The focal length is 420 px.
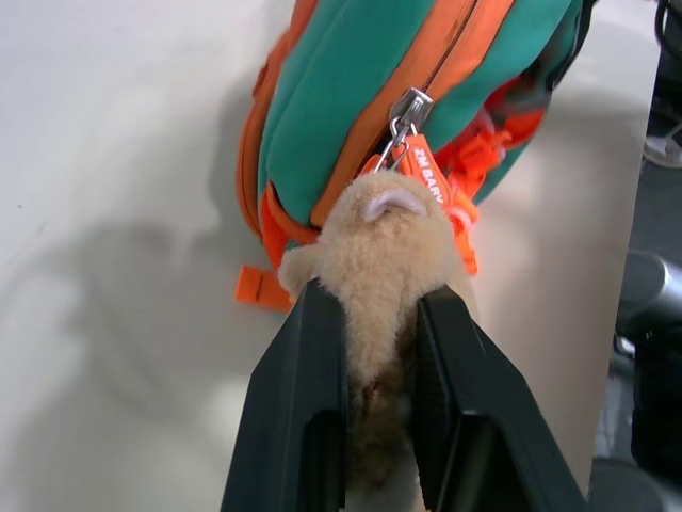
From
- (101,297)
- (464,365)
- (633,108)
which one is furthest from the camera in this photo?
(633,108)

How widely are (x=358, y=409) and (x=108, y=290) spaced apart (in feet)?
0.825

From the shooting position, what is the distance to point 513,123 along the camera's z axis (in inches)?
9.01

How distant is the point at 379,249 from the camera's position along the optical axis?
0.079 meters

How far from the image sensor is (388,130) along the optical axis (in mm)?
133

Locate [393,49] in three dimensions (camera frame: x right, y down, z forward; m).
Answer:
(0.016, -0.062, 0.124)

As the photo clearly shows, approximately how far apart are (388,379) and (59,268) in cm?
28.1

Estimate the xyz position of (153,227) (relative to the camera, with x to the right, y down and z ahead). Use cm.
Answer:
(-13.1, -2.1, 29.4)

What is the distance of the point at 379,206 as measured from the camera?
81 millimetres

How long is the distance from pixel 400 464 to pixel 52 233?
0.996ft

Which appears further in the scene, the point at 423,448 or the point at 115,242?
the point at 115,242

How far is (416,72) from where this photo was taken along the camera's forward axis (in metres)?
0.126

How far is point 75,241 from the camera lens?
28.5 centimetres

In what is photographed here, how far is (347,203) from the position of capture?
8.4 cm

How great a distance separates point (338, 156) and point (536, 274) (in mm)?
205

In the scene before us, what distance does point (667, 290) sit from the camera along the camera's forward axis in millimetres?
409

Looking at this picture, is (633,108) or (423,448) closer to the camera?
(423,448)
